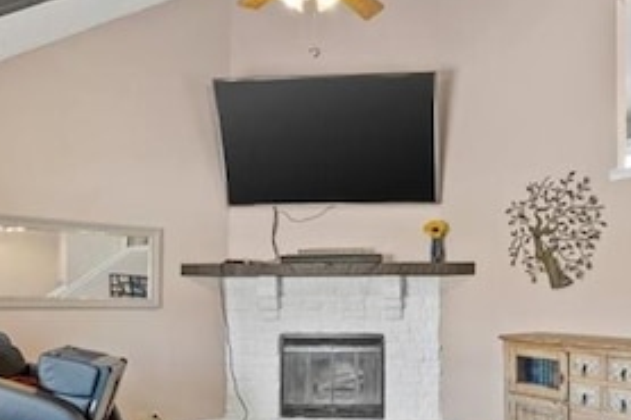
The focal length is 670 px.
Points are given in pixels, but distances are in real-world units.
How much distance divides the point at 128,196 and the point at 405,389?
8.36 ft

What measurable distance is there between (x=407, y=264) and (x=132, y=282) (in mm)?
2075

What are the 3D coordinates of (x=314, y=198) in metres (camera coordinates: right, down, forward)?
(0.02, -0.07, 5.33)

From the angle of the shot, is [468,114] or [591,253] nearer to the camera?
[591,253]

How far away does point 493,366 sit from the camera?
4.65m

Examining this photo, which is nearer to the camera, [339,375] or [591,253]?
[591,253]

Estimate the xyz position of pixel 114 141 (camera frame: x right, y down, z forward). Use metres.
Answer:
(-1.43, -0.47, 5.30)

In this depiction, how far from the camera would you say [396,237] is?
5.25 m

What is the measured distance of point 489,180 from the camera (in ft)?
15.8

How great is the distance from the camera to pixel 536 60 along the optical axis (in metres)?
4.50

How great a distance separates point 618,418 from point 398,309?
2.17 meters

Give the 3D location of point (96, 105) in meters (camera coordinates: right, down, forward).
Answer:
(-1.53, -0.72, 5.25)

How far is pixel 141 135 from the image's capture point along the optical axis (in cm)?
540

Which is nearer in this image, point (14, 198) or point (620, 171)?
point (620, 171)

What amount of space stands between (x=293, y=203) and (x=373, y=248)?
719 millimetres

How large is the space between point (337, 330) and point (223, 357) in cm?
94

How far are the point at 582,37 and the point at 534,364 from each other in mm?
2088

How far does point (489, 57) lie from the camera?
4912 millimetres

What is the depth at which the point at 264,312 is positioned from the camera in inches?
214

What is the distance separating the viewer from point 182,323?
539 cm

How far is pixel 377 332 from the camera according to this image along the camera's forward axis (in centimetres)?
522
